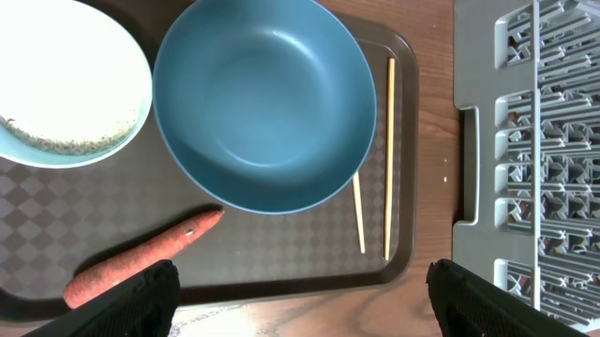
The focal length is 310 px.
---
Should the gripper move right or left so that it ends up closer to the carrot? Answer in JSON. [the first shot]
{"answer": "left"}
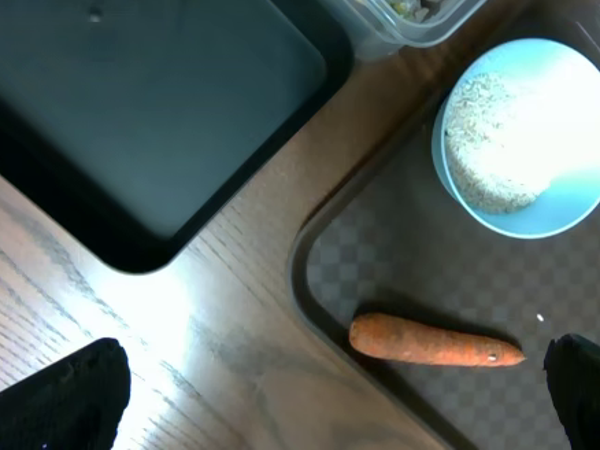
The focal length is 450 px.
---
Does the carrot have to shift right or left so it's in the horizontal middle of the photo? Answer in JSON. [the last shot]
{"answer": "left"}
